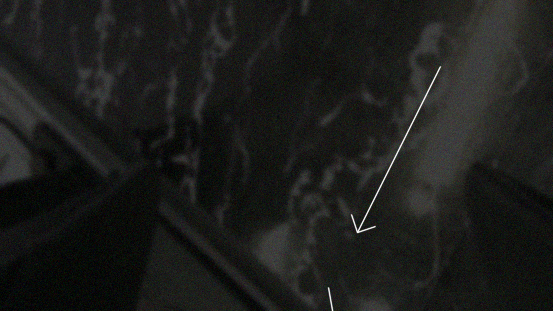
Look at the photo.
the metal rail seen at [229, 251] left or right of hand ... Left.
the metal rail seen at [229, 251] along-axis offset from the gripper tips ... 9.4 centimeters.
